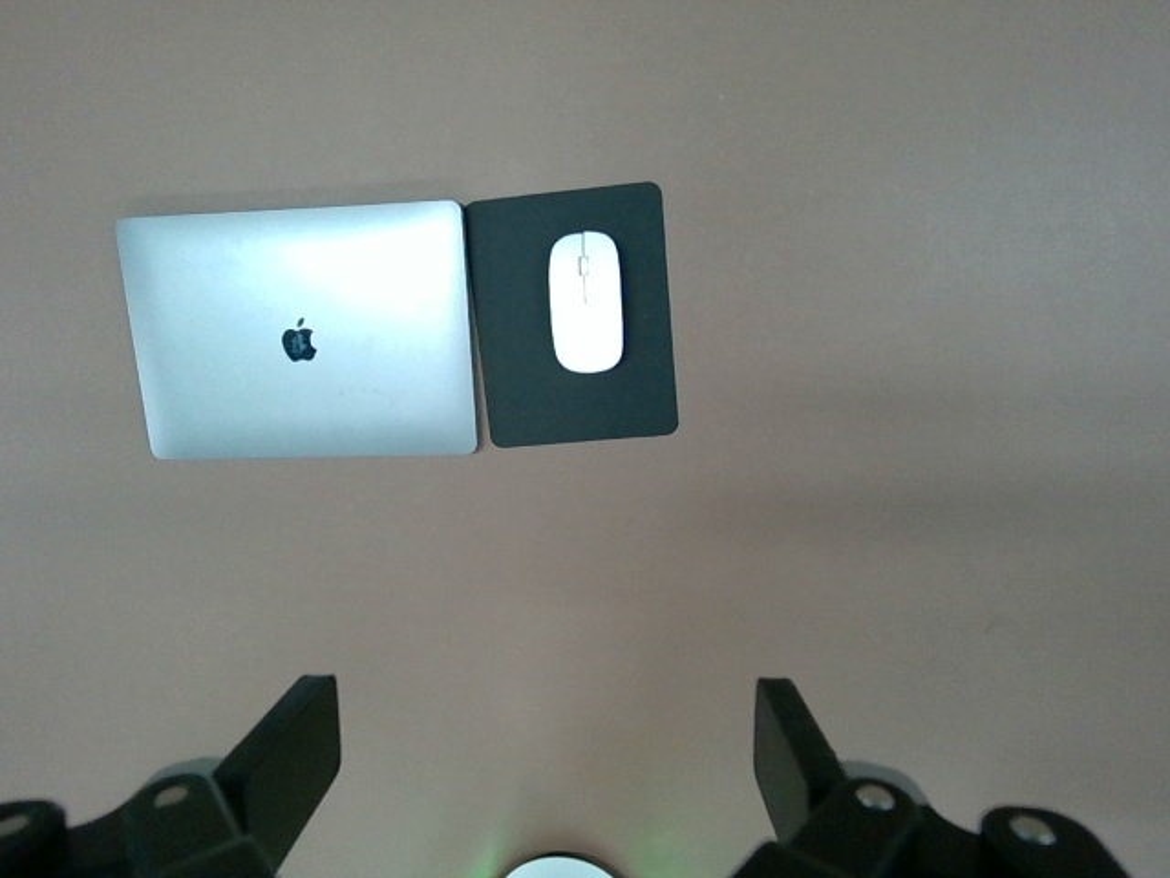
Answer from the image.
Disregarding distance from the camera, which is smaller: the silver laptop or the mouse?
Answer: mouse
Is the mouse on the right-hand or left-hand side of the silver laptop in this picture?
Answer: right
